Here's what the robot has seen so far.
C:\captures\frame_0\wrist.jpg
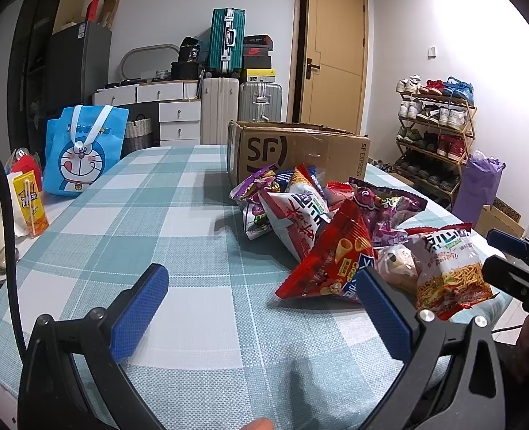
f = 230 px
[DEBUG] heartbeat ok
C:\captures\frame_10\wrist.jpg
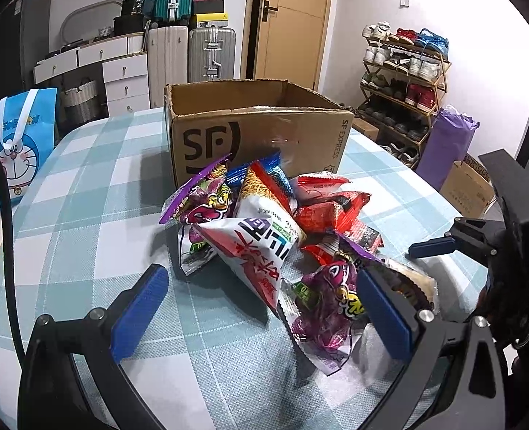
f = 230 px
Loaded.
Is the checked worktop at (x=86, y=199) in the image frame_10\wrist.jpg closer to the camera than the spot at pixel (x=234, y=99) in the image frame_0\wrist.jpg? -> yes
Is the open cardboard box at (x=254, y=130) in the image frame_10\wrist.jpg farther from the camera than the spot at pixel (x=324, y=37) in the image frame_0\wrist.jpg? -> no
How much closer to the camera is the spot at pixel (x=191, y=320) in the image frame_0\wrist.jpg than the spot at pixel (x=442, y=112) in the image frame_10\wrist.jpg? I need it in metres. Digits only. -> 1.03
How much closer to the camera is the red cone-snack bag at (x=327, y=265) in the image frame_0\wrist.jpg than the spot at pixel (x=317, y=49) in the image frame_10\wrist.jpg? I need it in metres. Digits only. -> 1.94
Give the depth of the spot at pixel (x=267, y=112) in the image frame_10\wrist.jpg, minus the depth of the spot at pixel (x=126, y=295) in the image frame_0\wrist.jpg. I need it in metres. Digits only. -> 0.16
